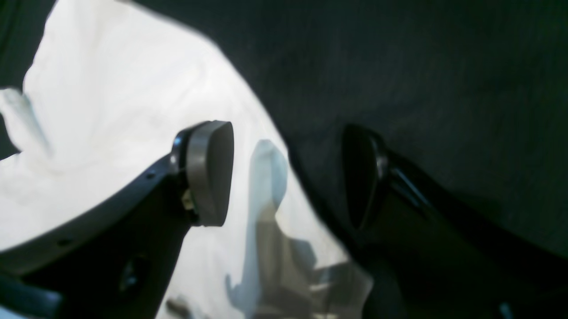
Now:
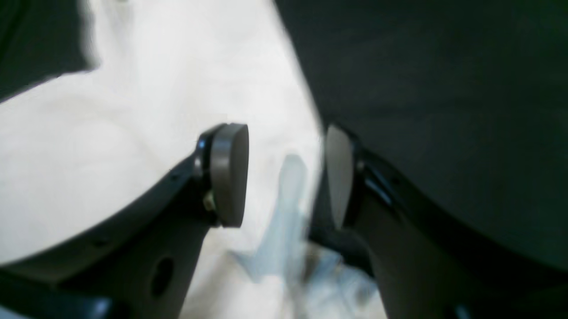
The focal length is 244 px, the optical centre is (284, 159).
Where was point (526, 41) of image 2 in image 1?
[476, 19]
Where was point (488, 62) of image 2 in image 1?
[431, 56]
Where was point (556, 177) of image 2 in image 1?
out of view
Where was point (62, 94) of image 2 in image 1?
[19, 175]
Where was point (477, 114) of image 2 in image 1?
[433, 125]
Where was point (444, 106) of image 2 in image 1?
[386, 123]
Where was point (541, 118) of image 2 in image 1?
[531, 114]
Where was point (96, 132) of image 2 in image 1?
[43, 210]
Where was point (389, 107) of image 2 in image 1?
[318, 136]
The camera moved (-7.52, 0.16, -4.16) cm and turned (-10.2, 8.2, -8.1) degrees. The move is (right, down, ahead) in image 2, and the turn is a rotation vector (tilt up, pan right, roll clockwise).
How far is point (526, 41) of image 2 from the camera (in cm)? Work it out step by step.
In image 1: (476, 19)
Lens distortion: small
Without the rotation = (476, 19) rotated by (10.2, -8.2, 8.1) degrees = (462, 2)
Parallax in x = 462 - 526 = -64 px
Pixels from centre = 462 - 284 = 178 px
Depth = (focal length * move right - pixels from centre * move ahead) / parallax = (244 * (-7.52) - 178 * (-4.16)) / (-64) = (-1834.88 - (-740.48)) / (-64) = -1094.4 / (-64) = 17.1 cm
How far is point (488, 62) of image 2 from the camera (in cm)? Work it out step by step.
In image 1: (431, 56)
Lens distortion: small
Without the rotation = (431, 56) rotated by (10.2, -8.2, 8.1) degrees = (413, 32)
Parallax in x = 413 - 488 = -75 px
Pixels from centre = 413 - 284 = 129 px
Depth = (focal length * move right - pixels from centre * move ahead) / parallax = (244 * (-7.52) - 129 * (-4.16)) / (-75) = (-1834.88 - (-536.64)) / (-75) = -1298.24 / (-75) = 17.3 cm
